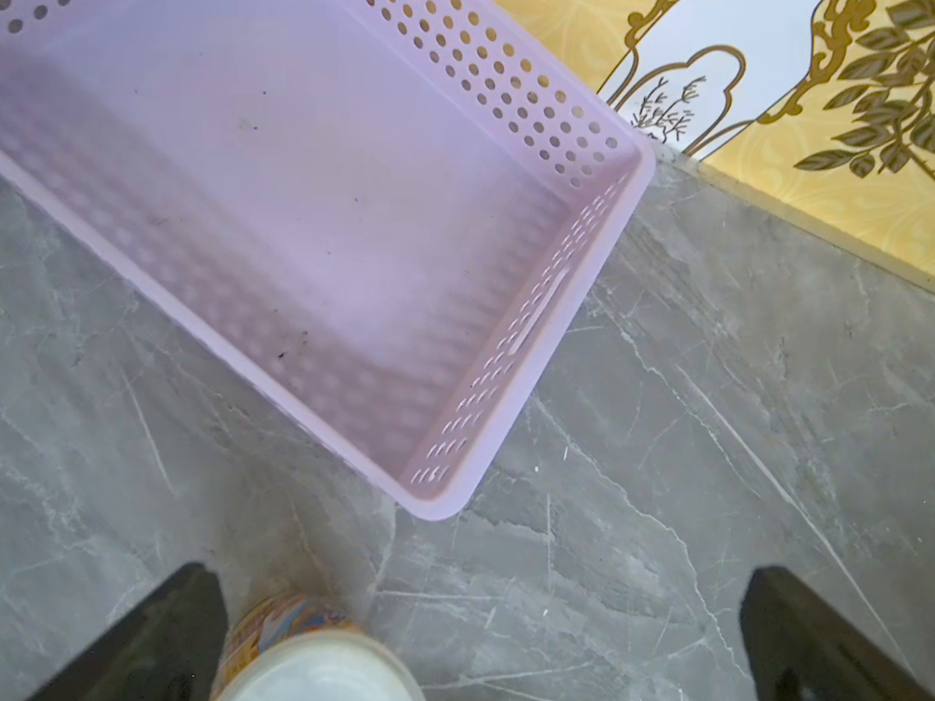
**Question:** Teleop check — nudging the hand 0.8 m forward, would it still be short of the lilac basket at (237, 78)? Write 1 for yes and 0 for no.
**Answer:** 0

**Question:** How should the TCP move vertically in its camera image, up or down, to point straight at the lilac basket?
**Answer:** Up, toward the lilac basket.

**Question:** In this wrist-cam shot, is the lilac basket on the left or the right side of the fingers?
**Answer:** Pretty sure it's left.

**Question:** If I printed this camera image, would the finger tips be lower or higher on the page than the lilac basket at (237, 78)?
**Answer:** The finger tips are lower in the camera image.

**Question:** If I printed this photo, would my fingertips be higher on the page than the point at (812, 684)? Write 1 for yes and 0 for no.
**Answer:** 1.

